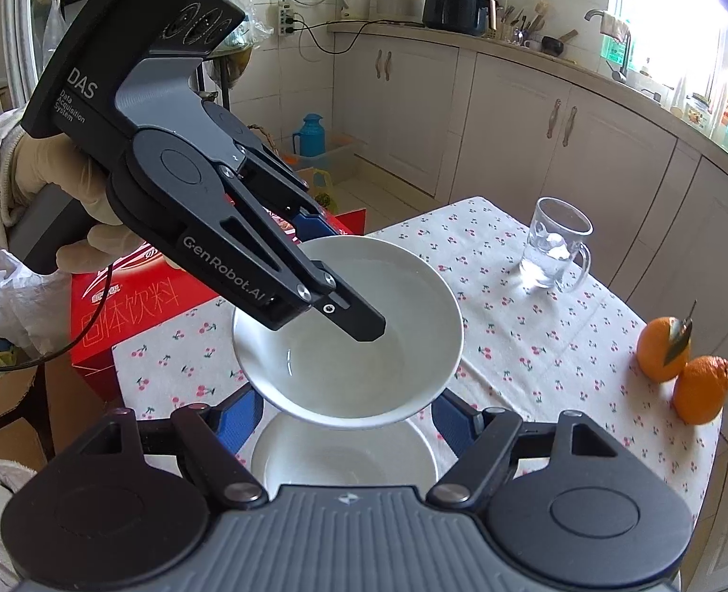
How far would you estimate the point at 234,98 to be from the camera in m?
1.37

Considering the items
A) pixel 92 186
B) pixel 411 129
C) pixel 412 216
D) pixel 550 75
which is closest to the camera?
pixel 92 186

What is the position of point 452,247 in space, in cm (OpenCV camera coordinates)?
(11.9, -6.6, 46.1)

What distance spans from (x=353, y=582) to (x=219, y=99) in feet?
5.10

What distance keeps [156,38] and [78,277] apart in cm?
49.3

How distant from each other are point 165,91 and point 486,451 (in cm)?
16.7

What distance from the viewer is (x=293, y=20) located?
4.002 feet

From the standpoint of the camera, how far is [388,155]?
158.2 centimetres

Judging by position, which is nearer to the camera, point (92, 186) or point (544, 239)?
point (92, 186)

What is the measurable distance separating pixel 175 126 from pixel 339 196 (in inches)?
62.27

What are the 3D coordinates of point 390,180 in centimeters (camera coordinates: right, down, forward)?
(12.9, -55.7, 164.4)

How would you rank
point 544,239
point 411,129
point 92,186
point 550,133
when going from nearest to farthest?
point 92,186, point 544,239, point 550,133, point 411,129

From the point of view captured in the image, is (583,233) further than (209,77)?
No

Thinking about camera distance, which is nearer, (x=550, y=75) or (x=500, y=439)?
(x=500, y=439)

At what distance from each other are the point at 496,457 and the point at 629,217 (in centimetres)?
113.7

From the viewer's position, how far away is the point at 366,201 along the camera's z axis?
5.325 feet

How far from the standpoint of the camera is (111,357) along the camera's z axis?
0.33 meters

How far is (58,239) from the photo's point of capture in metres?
0.12

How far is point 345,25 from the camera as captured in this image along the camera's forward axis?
4.282 ft

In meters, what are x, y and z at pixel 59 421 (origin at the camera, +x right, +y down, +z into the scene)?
(-0.507, 0.205, 0.395)

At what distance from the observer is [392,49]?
1237mm

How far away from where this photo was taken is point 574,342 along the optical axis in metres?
0.36

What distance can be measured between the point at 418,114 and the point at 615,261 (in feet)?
3.13
